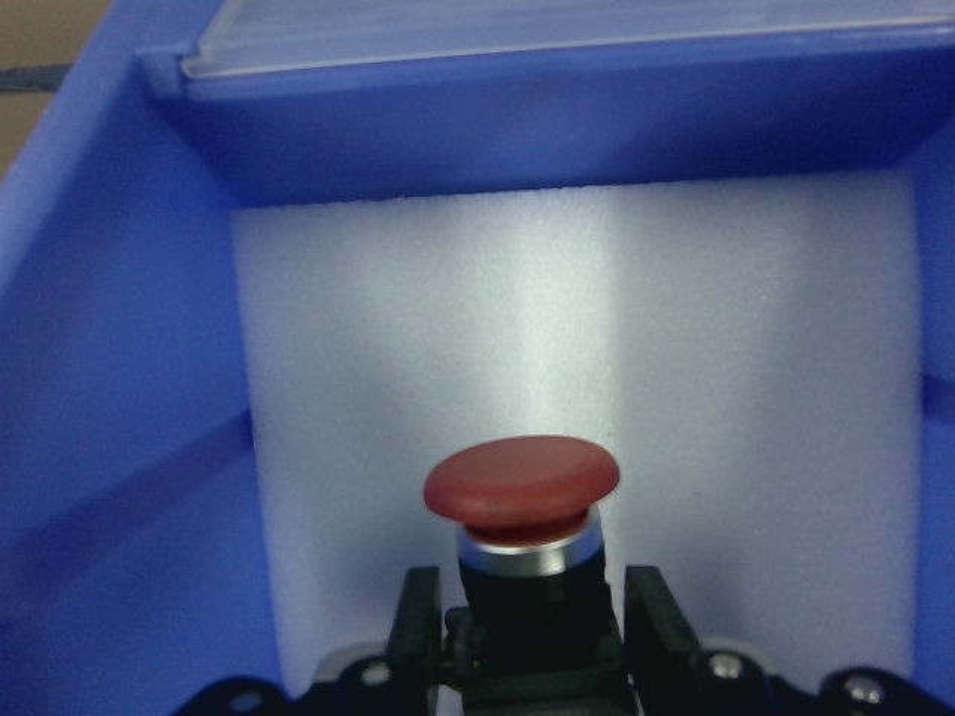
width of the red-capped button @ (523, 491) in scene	3.9 cm.
